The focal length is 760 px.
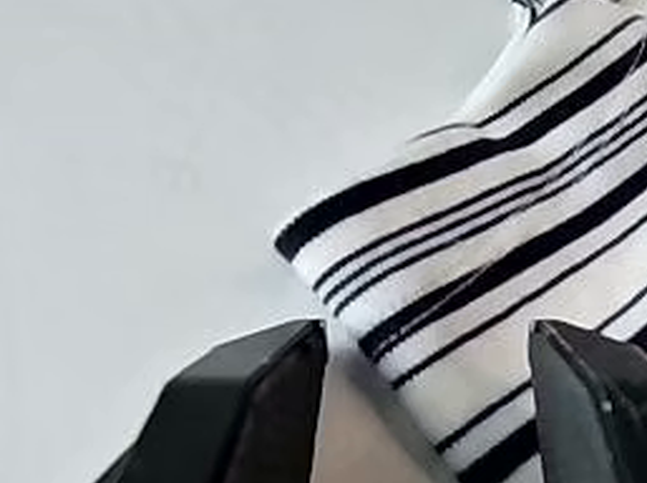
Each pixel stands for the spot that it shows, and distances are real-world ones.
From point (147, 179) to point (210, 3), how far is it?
0.043 meters

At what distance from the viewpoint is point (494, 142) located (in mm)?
127

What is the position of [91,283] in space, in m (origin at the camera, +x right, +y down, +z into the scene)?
(-0.032, 0.006, 0.115)

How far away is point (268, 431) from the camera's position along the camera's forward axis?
7.4 centimetres

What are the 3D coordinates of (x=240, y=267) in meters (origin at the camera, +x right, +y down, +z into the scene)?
(-0.012, 0.004, 0.116)

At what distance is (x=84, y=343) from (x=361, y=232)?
4.1 cm

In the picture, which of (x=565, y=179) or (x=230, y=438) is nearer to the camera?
(x=230, y=438)

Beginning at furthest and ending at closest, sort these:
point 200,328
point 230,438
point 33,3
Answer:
point 33,3
point 200,328
point 230,438

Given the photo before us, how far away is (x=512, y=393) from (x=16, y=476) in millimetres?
64

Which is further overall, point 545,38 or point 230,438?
point 545,38

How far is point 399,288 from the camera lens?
0.111m

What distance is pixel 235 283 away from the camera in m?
0.114

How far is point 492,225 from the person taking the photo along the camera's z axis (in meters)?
0.117

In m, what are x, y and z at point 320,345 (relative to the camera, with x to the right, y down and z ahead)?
(0.000, 0.012, 0.091)

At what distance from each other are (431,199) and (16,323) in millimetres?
61

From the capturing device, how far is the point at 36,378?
0.350 ft

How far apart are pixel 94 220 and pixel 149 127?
0.020 m

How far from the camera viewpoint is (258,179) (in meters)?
0.125

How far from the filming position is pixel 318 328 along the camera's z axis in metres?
0.092

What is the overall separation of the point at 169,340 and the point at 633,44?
10.4cm

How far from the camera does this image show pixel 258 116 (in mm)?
134

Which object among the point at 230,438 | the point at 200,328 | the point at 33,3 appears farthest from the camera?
the point at 33,3

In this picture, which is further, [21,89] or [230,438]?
[21,89]
